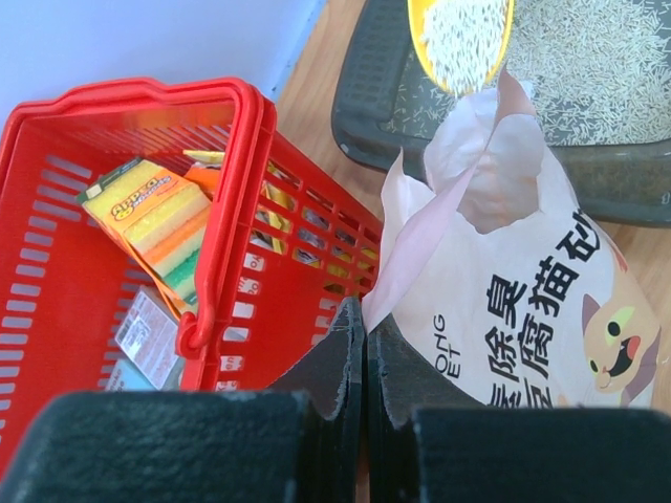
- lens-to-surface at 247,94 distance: 10.1 in
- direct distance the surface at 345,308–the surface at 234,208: 5.4 in
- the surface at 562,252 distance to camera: 8.4 in
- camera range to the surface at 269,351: 12.4 in
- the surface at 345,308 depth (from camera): 5.4 in
